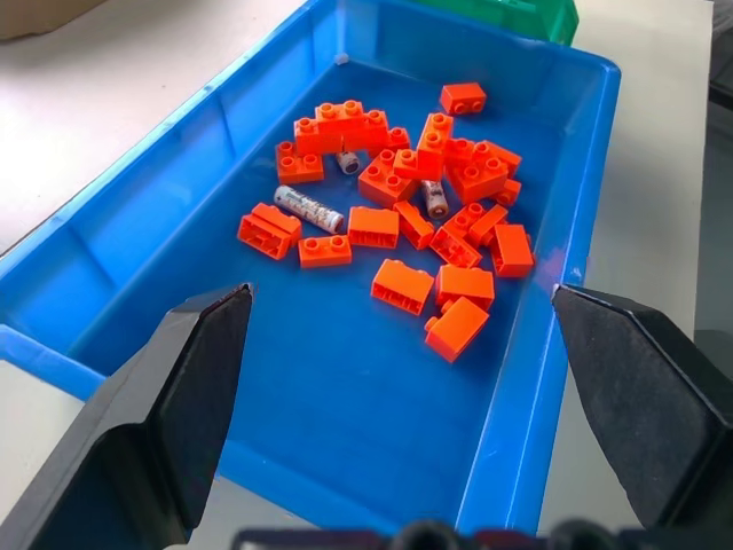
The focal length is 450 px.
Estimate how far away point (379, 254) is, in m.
0.27
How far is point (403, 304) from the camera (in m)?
0.24
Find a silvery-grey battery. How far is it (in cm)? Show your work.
Location: (293, 201)
Edge pixels: (275, 191), (341, 226)
Size in pixels = √((341 - 275)² + (226 - 191)²) = 75 px
Physical size ≈ 4.6 cm
Distance from the camera = focal length · physical size / size in pixels = 450 · 4.6 / 75 = 27.6 cm
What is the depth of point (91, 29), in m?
0.40
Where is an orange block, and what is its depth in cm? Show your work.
Location: (401, 285)
Edge pixels: (377, 275), (427, 296)
Size in pixels = √((427 - 377)² + (296 - 275)²) = 54 px
Physical size ≈ 2.9 cm
Distance from the camera = focal length · physical size / size in pixels = 450 · 2.9 / 54 = 24.2 cm
